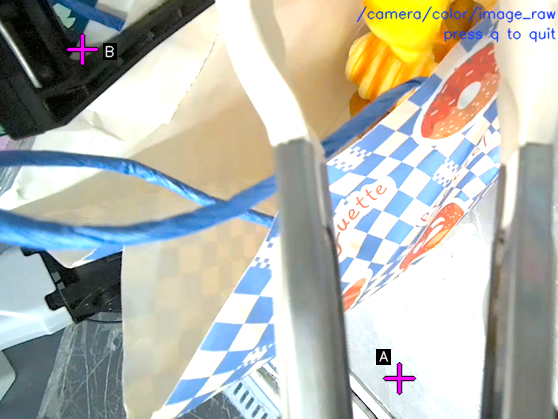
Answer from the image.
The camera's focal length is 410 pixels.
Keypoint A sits forty-one centimetres from the camera.
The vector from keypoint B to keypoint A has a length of thirty-seven centimetres.
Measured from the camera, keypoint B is eighteen centimetres away.
